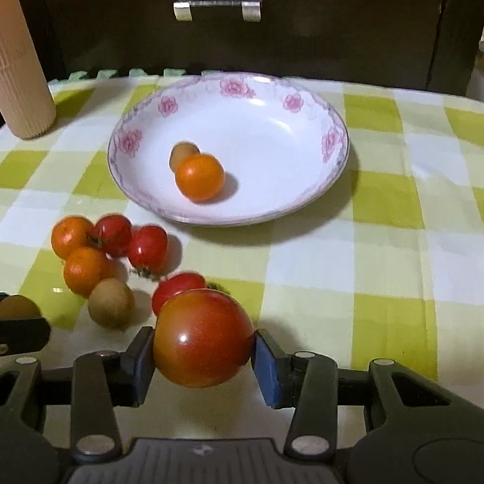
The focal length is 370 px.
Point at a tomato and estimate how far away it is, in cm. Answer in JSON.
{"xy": [203, 341], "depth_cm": 12.0}
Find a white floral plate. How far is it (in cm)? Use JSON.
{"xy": [279, 142], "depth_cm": 28.7}
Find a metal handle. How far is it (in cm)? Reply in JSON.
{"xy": [249, 5], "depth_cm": 29.1}
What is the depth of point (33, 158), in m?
0.330
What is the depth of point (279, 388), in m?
0.096
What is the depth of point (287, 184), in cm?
25.9
